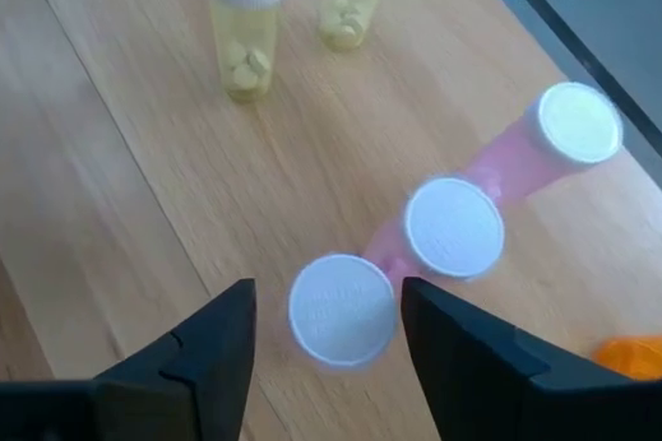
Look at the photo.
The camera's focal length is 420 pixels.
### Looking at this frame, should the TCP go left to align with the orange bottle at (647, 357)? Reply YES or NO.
NO.

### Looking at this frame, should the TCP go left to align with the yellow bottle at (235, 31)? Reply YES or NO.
YES.

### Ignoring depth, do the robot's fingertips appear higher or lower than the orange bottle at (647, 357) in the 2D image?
Higher.

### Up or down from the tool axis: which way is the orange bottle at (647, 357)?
Down.

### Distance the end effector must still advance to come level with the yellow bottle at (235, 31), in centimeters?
Roughly 6.5 centimeters.

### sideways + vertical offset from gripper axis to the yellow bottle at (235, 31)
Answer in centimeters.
3.2 centimeters left and 6.9 centimeters up.

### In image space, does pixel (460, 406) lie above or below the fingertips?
Below.

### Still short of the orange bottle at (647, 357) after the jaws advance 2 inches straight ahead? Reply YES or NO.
NO.

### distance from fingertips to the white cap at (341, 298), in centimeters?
Roughly 0.9 centimeters.

